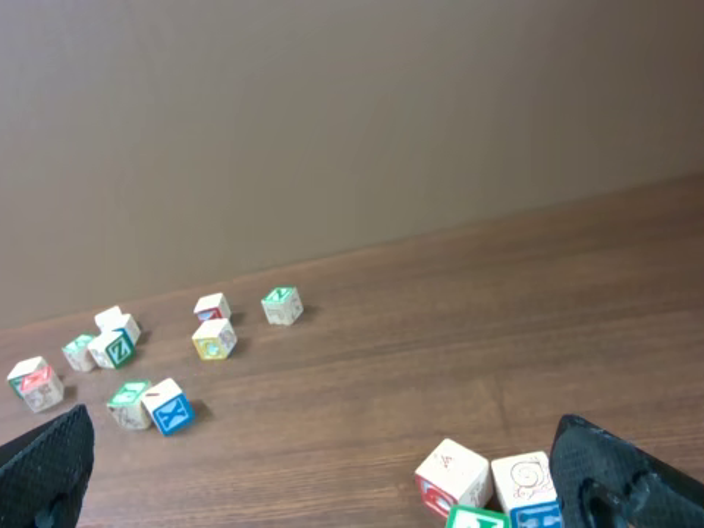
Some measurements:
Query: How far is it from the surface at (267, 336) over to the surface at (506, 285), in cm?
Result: 24.4 cm
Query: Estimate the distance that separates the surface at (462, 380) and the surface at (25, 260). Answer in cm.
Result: 61.2 cm
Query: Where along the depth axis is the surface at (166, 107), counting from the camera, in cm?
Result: 54.4 cm
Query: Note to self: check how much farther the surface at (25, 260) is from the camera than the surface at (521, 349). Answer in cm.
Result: 25.2 cm
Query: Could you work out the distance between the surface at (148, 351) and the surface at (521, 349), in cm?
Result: 38.9 cm
